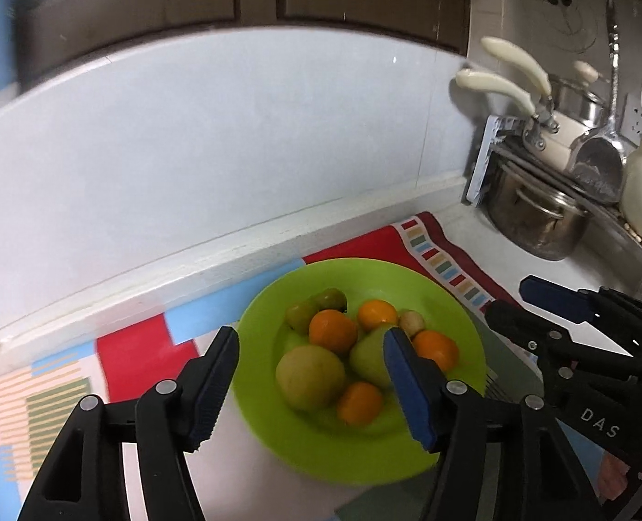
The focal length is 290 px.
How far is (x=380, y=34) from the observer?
0.266m

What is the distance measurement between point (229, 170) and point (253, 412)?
7.76 inches

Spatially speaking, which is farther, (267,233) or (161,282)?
(267,233)

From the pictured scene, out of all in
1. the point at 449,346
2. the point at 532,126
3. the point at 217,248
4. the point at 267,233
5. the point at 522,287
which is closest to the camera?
the point at 522,287

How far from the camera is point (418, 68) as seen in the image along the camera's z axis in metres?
0.260

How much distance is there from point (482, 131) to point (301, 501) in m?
0.554

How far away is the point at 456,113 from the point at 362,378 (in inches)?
14.59

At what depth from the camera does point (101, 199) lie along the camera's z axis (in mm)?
173

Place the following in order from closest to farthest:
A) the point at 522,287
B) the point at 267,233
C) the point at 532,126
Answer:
the point at 522,287, the point at 267,233, the point at 532,126

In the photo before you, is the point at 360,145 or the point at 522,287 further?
the point at 360,145

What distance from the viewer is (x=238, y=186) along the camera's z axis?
0.243 m

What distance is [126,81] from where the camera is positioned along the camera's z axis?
5.28 inches

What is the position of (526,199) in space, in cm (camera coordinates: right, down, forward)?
(26.8, -7.8, 29.3)

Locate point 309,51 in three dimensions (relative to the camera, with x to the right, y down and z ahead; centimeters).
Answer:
(-0.8, -17.8, 19.4)

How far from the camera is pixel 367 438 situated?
179mm

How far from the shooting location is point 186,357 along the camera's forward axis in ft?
0.748

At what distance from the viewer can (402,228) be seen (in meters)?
0.351

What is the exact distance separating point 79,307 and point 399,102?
0.405 metres

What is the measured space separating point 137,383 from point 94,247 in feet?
0.418

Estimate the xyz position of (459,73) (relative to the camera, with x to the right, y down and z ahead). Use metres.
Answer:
(0.179, -0.237, 0.272)

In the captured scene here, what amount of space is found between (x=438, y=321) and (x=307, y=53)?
271mm

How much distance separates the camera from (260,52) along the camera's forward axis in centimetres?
17.5

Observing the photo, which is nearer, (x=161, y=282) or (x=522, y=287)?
(x=522, y=287)
